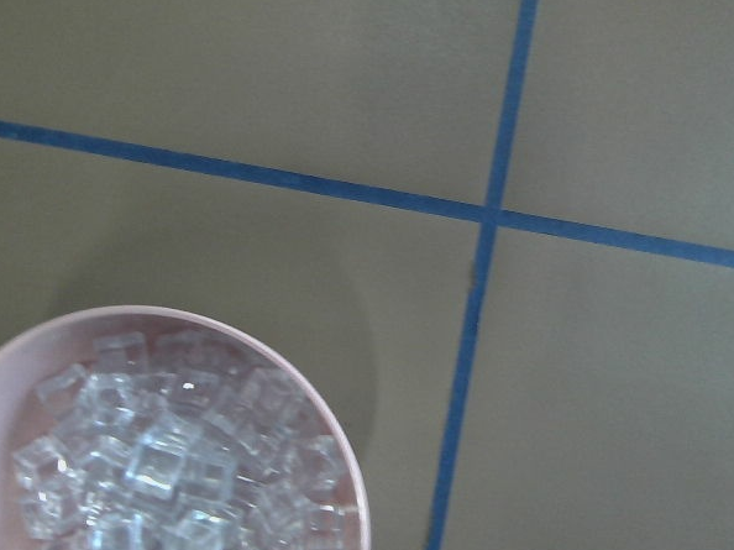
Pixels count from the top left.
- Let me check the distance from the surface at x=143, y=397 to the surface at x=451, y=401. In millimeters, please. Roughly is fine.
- ~175 millimetres
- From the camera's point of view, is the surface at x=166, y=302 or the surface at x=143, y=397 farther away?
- That would be the surface at x=166, y=302.
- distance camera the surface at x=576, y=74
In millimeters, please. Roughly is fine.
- Somewhere near 341 millimetres.
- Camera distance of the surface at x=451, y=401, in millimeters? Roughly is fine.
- Depth: 346 millimetres.
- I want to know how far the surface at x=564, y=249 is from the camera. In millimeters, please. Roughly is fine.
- The surface at x=564, y=249 sits about 344 millimetres away.
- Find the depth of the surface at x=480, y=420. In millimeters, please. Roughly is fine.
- Somewhere near 347 millimetres.
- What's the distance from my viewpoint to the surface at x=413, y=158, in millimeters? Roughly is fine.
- Depth: 344 millimetres.
